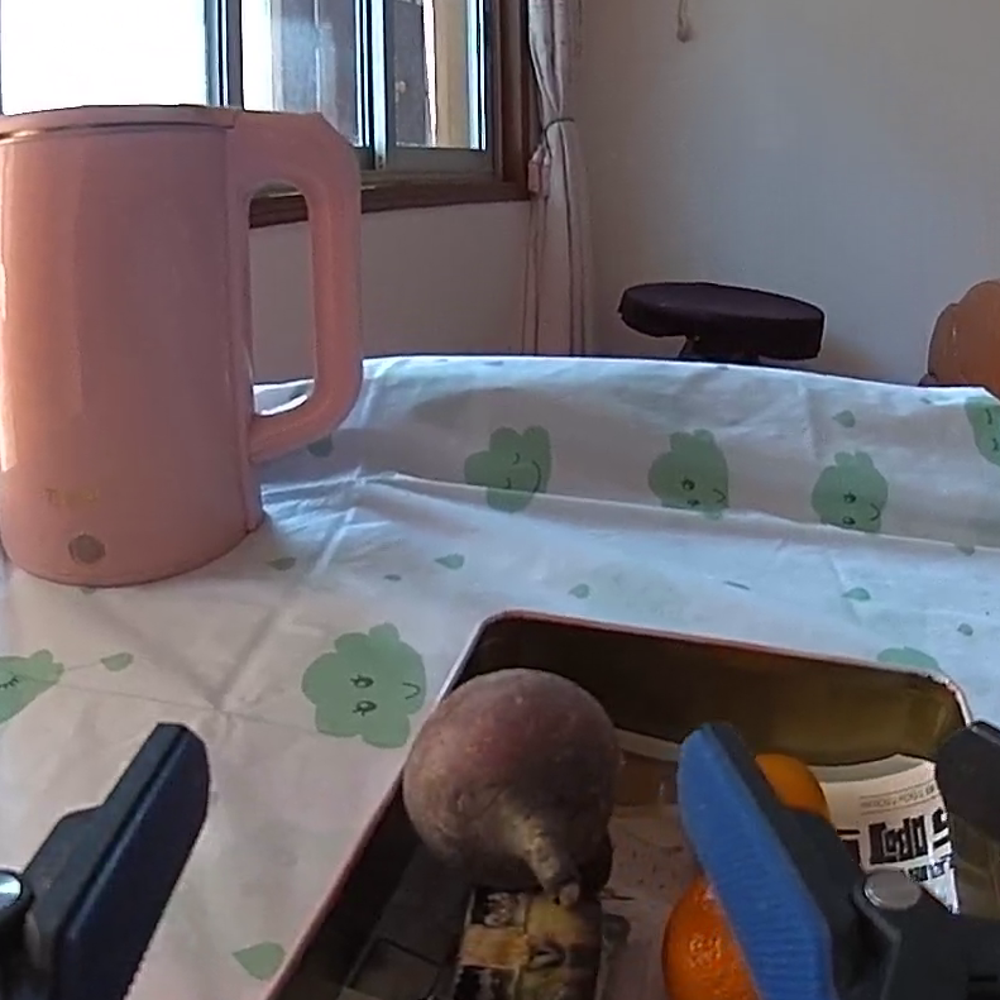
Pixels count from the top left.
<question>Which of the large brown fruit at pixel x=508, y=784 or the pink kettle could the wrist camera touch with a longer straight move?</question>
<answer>the pink kettle</answer>
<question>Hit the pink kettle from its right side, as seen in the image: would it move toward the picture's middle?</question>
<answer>no</answer>
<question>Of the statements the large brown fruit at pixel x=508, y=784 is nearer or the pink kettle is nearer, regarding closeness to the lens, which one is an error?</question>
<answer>the pink kettle is nearer</answer>
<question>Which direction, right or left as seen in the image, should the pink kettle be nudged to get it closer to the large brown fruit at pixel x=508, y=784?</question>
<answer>right</answer>
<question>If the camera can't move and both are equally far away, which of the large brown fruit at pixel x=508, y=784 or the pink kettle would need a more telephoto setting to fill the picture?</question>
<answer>the large brown fruit</answer>
